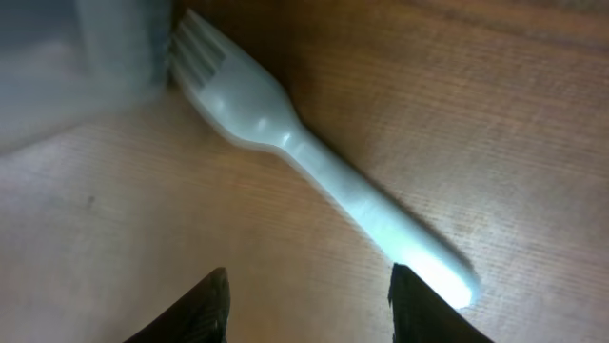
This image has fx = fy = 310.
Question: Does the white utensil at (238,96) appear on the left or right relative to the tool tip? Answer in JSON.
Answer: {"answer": "left"}

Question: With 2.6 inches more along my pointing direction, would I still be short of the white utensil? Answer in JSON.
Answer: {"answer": false}

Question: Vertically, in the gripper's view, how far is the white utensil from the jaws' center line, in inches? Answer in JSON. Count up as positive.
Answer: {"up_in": 1.9}

